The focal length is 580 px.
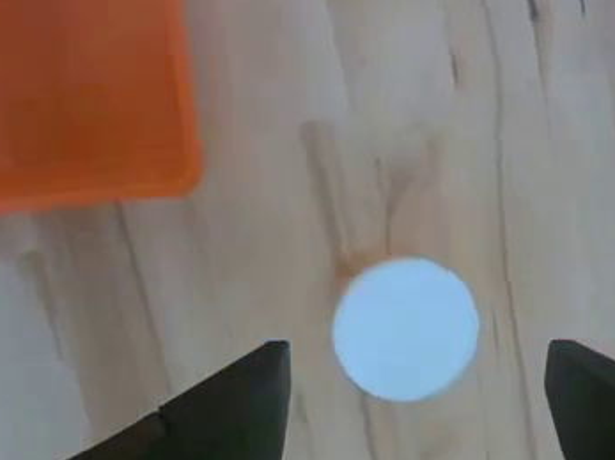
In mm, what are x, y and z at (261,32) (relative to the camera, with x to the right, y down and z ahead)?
(-17, -76, 230)

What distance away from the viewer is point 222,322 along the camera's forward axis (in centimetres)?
24.1

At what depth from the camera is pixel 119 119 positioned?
0.765ft

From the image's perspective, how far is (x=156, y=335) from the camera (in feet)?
0.793

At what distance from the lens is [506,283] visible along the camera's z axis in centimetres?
23.7

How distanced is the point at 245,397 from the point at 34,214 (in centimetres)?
18.9

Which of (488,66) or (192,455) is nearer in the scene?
(192,455)

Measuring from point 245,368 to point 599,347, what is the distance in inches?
8.07

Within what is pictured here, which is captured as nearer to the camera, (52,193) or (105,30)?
(52,193)

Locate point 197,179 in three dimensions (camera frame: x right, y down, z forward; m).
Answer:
(-0.033, -0.015, 0.180)

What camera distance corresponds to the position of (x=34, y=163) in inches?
9.23

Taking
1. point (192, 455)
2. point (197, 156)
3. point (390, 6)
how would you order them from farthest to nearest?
1. point (390, 6)
2. point (197, 156)
3. point (192, 455)

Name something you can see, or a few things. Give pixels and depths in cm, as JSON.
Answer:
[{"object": "white cap", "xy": [404, 329], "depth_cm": 17.2}]

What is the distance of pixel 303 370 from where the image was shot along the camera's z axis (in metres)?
0.242

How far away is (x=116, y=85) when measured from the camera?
0.232m

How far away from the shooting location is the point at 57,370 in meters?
0.244

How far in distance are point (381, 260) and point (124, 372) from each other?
0.380ft

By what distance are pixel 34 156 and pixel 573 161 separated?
0.707ft
